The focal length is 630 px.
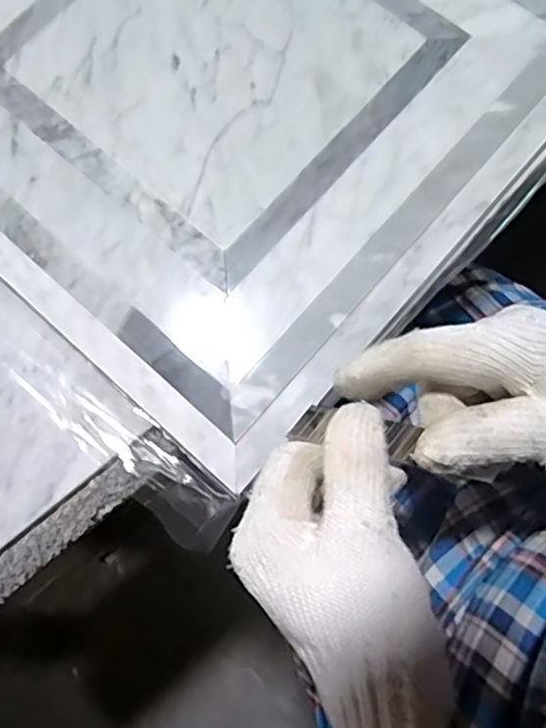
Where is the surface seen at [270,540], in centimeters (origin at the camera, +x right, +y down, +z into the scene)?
(-0.2, 7.1, 26.3)

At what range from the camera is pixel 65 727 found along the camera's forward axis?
1.075 metres

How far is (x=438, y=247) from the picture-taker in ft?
1.260

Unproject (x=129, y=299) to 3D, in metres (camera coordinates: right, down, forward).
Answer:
(-0.085, -0.039, 0.368)

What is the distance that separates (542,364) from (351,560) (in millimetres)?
112

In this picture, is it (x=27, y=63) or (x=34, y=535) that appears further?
(x=27, y=63)

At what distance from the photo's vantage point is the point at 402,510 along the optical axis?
408 mm

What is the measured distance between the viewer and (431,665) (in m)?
0.254

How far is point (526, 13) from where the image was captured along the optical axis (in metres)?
0.415

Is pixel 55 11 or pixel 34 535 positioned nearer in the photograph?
pixel 34 535

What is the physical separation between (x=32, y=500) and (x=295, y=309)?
0.606 feet

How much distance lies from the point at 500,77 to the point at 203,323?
251 millimetres

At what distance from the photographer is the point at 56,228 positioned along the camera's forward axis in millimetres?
376

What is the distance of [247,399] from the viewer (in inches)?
14.08

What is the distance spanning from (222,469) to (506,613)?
0.533 feet

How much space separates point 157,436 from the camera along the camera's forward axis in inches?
14.28

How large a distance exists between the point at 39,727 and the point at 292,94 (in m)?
1.104

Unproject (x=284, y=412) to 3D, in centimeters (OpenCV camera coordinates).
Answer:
(0.5, 2.6, 35.9)

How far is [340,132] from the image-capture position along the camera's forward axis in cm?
39.0
